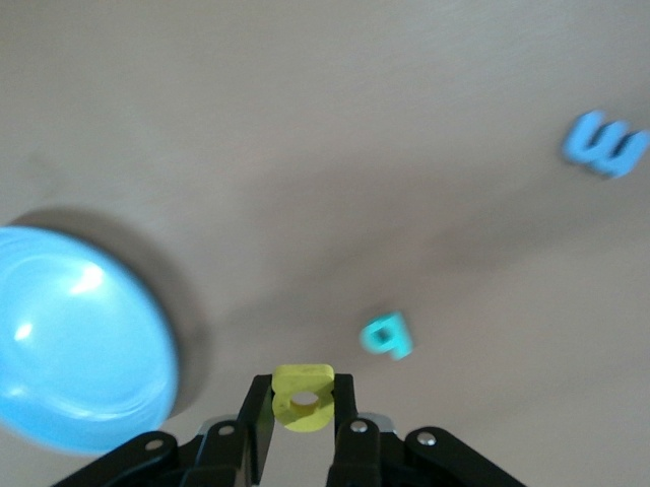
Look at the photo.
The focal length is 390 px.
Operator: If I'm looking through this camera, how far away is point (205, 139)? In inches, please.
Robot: approx. 9.6 inches
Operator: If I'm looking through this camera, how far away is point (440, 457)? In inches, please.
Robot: approx. 4.0 inches
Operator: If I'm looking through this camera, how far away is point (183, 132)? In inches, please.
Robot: approx. 9.6 inches
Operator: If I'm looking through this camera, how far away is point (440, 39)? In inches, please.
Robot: approx. 8.1 inches
